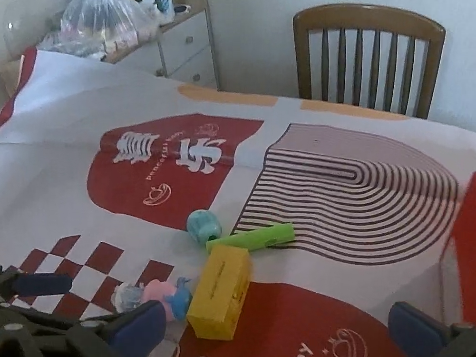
Work out how long the yellow box located at column 224, row 280 is. Answer in inches. A rough figure will do. Say it as you would aloud. Answer: three inches
Checking: how far is the yellow box located at column 224, row 280 from the green tube located at column 276, row 234, in inches? A rough figure will do. Say it as you would aloud. Answer: three inches
Tell me if the yellow box located at column 224, row 280 would slide into a 1 inch opening without touching the sides. (Y/N) Answer: N
